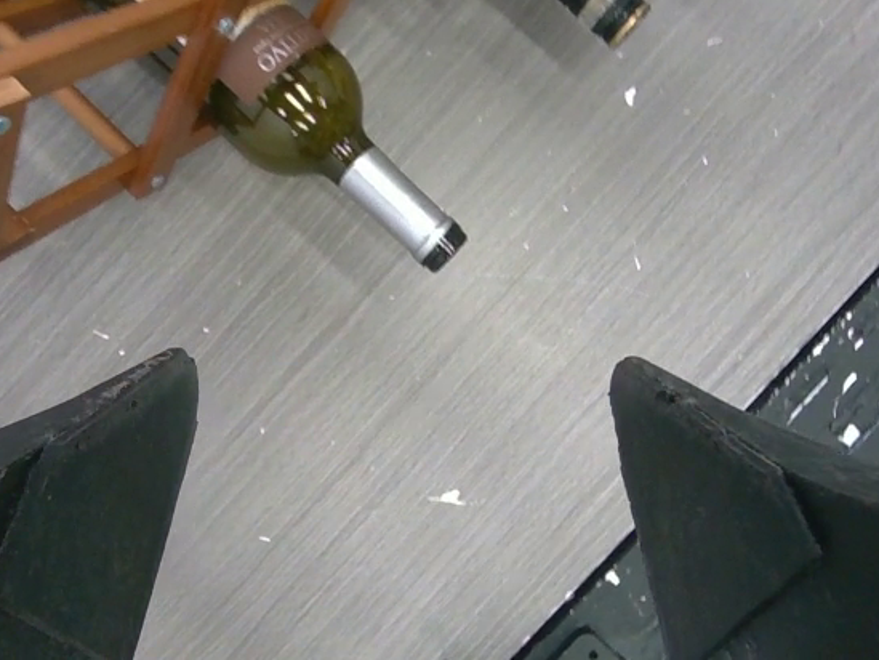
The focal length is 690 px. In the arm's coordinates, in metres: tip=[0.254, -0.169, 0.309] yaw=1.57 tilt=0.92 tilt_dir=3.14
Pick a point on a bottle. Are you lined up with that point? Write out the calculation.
Bottle: pixel (284, 100)
Spot straight below the gripper: (410, 331)
Error right in the image ≈ -0.059 m
Error up in the image ≈ 0.114 m
Image right, in the arm's axes = (cos(yaw), sin(yaw)) = (cos(1.57), sin(1.57)) = (0.001, 1.000)
Image up, in the arm's axes = (-sin(yaw), cos(yaw)) = (-1.000, 0.001)
Move = error right * image right + error up * image up = -0.059 * (0.001, 1.000) + 0.114 * (-1.000, 0.001) = (-0.114, -0.059) m
New position = tip + move = (0.254, -0.169) + (-0.114, -0.059) = (0.140, -0.228) m
Length of the move = sqrt((-0.114)^2 + (-0.059)^2) = 0.128 m
Lined up (within 0.02 m)? 0.128 >= 0.02, so no
